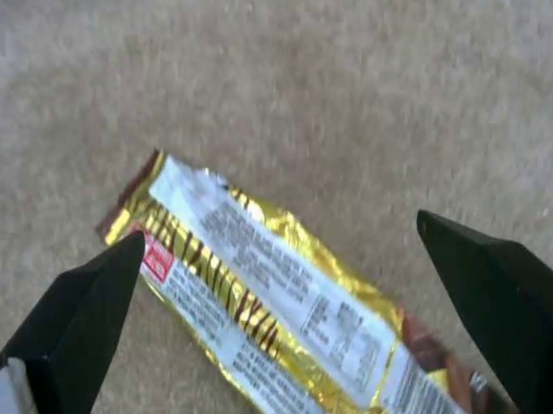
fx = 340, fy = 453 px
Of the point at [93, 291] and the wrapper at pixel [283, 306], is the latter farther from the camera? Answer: yes
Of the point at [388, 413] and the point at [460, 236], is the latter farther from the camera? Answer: no
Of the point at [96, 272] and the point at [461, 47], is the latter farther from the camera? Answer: yes
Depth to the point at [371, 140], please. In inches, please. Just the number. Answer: 7.8
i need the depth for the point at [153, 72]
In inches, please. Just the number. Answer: 8.3
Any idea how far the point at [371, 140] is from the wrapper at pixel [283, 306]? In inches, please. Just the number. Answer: 3.5
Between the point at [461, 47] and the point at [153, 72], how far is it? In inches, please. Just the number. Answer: 7.7
